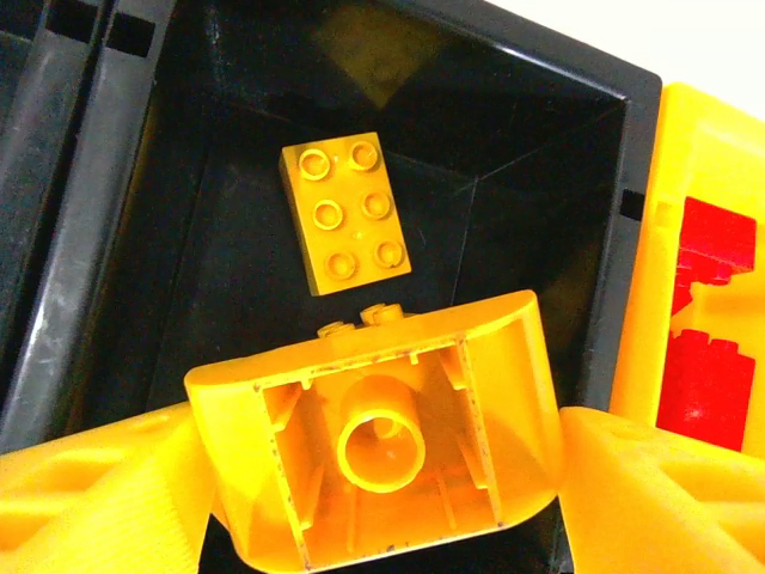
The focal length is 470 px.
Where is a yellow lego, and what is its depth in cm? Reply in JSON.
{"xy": [336, 178], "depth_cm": 14.7}
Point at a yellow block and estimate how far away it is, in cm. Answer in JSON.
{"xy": [397, 433], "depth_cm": 9.0}
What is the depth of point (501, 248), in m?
0.156
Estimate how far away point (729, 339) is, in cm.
19.6
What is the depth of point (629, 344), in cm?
11.0
